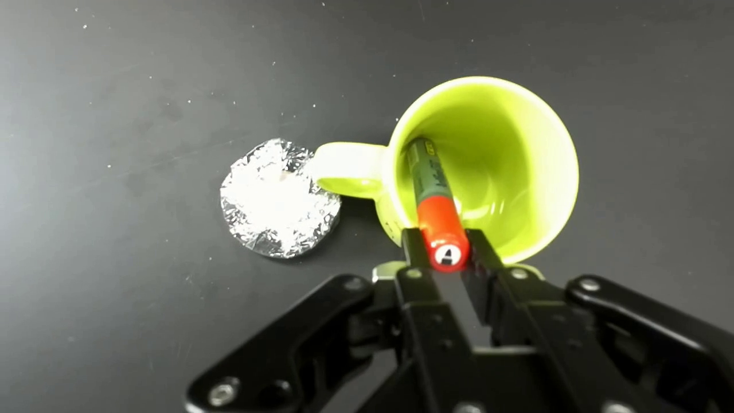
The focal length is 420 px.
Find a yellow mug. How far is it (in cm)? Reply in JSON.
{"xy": [504, 155], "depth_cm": 22.9}
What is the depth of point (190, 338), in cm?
26.5
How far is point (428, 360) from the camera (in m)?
0.08
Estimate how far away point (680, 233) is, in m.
0.29
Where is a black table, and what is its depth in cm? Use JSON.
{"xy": [114, 315], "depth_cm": 26.3}
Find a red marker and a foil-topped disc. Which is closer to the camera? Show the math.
Red marker: pixel (437, 209), depth ~ 16.8 cm
Foil-topped disc: pixel (275, 197), depth ~ 25.5 cm
Depths: 16.8 < 25.5
Closer to the camera: red marker
